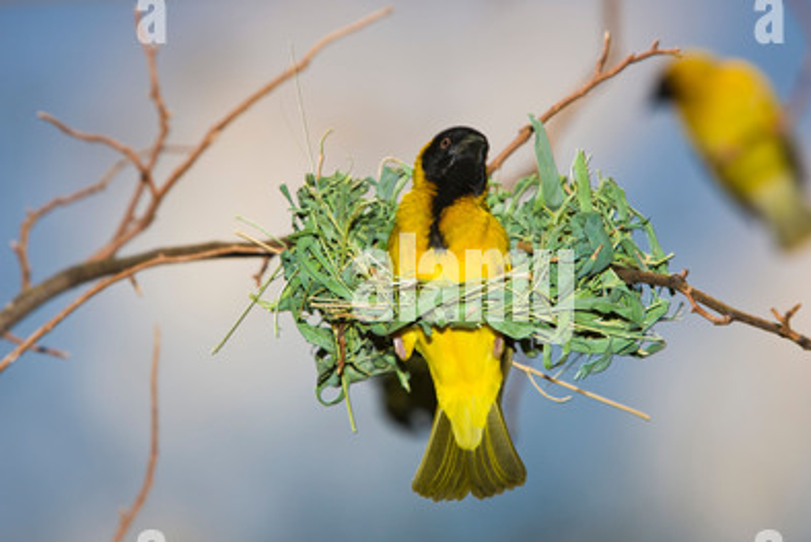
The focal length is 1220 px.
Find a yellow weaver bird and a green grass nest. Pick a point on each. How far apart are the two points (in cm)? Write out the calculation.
Yellow weaver bird: pixel (447, 349), depth ≈ 43.8 cm
Green grass nest: pixel (511, 303), depth ≈ 41.0 cm
Gap across the image ≈ 2.7 cm
Depth gap = 43.8 - 41.0 = 2.8 cm
Distance = √(gap across the image² + depth gap²) = √(2.7² + 2.8²) = 3.9 cm
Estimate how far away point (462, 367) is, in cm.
44.5
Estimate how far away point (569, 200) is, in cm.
43.7
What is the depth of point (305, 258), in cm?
42.0
